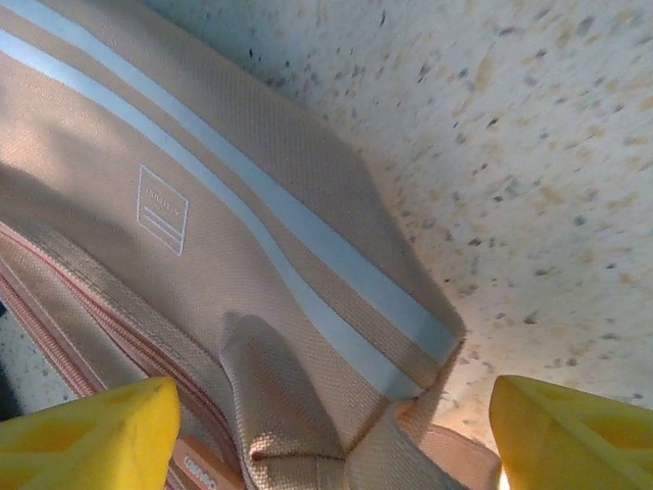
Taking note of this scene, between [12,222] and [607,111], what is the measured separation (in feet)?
0.61

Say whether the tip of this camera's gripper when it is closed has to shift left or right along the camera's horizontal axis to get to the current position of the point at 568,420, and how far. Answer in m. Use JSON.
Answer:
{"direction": "right", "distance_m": 0.040}

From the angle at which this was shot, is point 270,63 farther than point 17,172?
No

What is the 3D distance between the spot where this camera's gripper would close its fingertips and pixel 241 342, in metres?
0.04

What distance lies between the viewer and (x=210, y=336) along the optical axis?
0.13 m

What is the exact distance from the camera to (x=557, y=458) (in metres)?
0.06

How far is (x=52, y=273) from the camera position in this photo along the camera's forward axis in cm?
14.2

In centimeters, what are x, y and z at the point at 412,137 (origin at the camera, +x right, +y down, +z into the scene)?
(2.3, -3.0, 10.7)

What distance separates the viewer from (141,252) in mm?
140

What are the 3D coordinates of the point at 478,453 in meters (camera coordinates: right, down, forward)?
(0.041, 0.057, 0.109)

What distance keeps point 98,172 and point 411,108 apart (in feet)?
0.36

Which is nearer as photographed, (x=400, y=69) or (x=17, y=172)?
(x=400, y=69)

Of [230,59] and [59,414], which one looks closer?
[59,414]

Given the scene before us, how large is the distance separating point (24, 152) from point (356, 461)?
0.529 feet

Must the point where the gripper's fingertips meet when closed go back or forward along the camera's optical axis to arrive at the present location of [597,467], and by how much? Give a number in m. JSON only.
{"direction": "back", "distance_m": 0.037}

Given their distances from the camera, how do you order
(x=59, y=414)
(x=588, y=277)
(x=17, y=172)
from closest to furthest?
(x=59, y=414) < (x=588, y=277) < (x=17, y=172)

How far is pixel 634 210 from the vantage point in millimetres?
89

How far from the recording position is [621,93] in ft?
0.28

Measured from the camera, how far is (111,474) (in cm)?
6.3

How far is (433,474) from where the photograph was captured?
0.07m

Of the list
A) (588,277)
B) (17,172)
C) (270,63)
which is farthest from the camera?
(17,172)

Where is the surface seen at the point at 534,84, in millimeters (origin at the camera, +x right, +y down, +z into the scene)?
(49, -39, 93)

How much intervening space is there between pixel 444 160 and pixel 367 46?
38 millimetres

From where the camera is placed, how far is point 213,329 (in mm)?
126

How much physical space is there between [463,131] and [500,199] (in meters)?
0.02

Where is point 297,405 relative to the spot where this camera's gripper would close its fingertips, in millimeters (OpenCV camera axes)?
(-9, 4, 6)
